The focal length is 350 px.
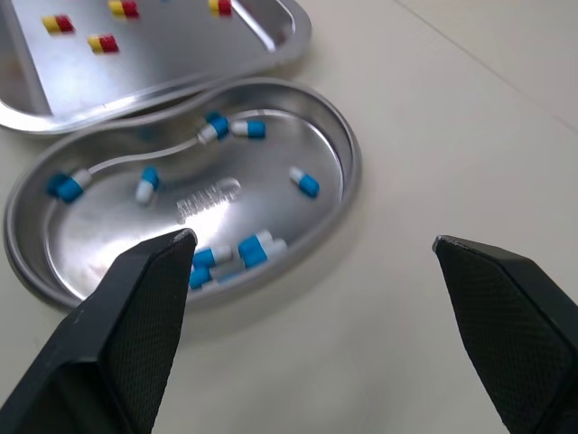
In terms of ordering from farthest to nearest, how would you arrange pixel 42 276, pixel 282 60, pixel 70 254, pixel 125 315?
pixel 282 60 → pixel 70 254 → pixel 42 276 → pixel 125 315

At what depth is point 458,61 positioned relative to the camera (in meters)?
0.281

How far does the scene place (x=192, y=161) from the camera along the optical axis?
210 mm

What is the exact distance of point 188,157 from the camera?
211 millimetres

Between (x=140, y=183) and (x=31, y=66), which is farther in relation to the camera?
(x=31, y=66)

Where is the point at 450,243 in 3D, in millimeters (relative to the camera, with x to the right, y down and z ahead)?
(45, 7, 96)

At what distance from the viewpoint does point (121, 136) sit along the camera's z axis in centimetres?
19.4

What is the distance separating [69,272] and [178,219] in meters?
0.057

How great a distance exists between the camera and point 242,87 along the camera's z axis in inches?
8.48

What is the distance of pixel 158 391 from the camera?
2.83 inches

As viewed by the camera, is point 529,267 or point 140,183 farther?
point 140,183

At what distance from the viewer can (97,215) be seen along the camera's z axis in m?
0.190

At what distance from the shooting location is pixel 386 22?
0.980 ft

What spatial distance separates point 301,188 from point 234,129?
0.057 meters

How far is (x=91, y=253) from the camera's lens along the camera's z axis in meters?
0.177

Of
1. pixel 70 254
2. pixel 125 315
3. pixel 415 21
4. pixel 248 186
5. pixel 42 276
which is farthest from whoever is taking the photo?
pixel 415 21

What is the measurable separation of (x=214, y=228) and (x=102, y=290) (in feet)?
0.410

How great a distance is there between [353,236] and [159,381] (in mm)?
141

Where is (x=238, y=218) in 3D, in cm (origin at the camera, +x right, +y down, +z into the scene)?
(-2.6, 0.1, 19.3)

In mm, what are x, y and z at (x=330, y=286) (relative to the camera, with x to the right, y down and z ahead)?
(23, 35, 181)

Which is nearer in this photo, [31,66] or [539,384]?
[539,384]

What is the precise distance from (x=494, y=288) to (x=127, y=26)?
313mm

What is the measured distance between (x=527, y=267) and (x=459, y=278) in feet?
0.066
